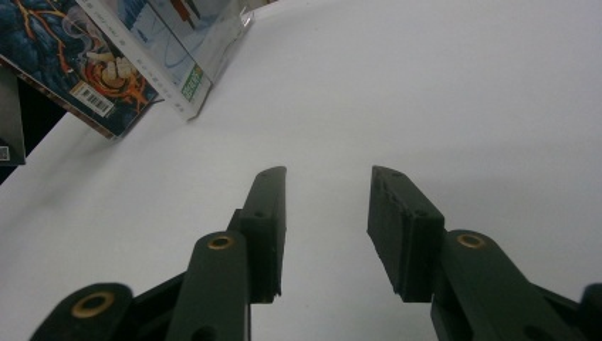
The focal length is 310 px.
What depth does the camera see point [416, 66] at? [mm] 218
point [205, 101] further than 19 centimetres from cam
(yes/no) yes
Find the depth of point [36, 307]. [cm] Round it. 24
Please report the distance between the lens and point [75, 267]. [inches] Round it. 10
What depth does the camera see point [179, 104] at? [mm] 302
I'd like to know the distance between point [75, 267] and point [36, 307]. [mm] 39
